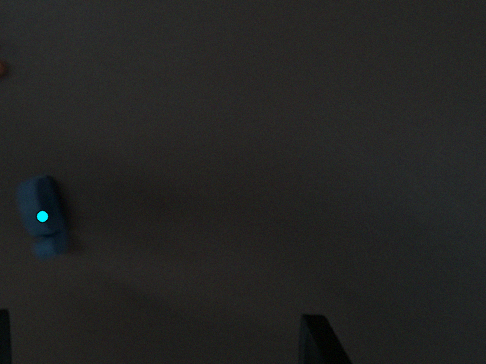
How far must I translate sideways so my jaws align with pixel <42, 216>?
4.9 cm left, more or less.
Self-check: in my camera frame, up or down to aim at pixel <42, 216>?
Needs to go up.
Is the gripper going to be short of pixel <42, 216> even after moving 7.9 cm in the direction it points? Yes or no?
No.
